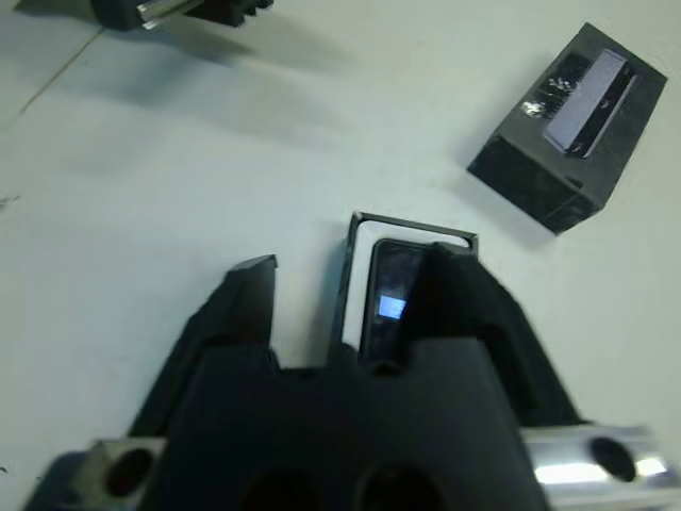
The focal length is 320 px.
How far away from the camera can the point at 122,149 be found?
13.7 cm

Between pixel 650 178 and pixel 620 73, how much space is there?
5.9cm

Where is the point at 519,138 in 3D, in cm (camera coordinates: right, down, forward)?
(7.1, -5.6, 13.2)

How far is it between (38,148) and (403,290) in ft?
0.54

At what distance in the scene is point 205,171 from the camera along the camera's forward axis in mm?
138

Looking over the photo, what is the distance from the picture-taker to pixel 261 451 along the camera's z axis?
45 millimetres

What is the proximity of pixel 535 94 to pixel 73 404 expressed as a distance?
221mm

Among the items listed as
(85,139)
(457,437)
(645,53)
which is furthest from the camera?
(645,53)

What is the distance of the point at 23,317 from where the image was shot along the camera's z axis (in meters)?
0.11

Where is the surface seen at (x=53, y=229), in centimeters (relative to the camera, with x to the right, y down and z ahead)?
(-11.8, -1.7, 12.3)

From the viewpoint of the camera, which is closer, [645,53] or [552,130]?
[552,130]

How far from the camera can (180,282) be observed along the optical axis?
0.402ft

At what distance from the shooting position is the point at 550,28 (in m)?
0.20

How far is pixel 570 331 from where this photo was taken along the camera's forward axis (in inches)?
5.39

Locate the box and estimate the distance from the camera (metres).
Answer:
(410, 228), 0.117 metres

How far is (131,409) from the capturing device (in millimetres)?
107

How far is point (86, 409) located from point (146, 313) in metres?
0.04

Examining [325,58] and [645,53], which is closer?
[325,58]
